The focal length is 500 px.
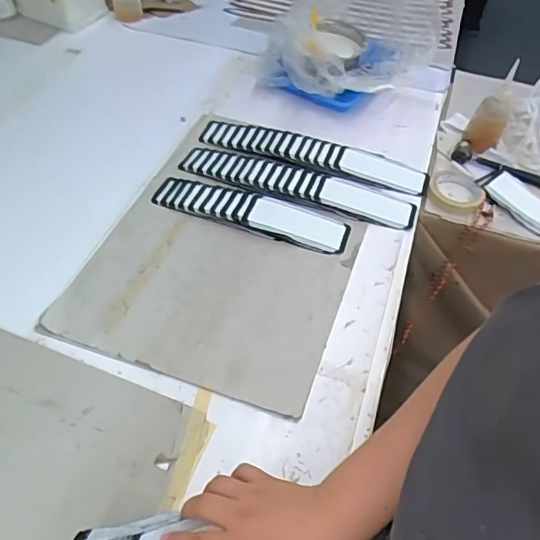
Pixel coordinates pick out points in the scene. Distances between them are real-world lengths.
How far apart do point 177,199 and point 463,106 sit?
2.443 feet

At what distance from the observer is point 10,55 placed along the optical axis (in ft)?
3.79

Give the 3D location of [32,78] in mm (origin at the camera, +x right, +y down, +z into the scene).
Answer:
(-545, -441, 1162)

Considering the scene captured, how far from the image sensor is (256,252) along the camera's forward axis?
762mm

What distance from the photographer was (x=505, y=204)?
866 millimetres

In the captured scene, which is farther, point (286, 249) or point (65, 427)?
point (286, 249)

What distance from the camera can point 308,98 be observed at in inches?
40.34

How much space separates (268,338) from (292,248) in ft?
0.55

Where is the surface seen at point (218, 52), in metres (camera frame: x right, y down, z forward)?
(-0.119, -0.504, 1.170)

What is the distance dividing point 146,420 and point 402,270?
1.360ft

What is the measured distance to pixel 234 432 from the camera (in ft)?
1.89

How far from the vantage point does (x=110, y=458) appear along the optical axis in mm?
558

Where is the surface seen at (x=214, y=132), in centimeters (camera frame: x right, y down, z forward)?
(-10.4, -25.8, 94.6)

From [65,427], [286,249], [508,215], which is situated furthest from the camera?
[508,215]

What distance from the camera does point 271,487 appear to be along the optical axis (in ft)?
1.37

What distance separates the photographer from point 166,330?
663 millimetres

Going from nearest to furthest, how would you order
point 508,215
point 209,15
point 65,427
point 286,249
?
point 65,427
point 286,249
point 508,215
point 209,15

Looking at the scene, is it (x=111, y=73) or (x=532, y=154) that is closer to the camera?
(x=532, y=154)

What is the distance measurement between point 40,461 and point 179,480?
0.16 meters

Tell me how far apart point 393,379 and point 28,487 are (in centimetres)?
77.7

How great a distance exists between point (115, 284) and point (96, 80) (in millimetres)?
673

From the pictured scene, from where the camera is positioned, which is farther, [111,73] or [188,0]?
[188,0]

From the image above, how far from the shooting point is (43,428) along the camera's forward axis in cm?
57.7
